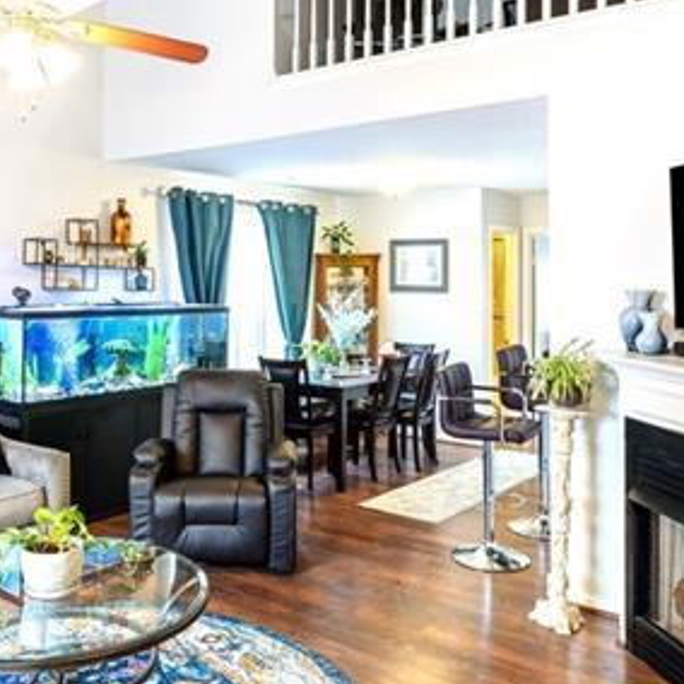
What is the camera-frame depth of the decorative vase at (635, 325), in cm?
331.1
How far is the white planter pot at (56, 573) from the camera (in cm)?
262.9
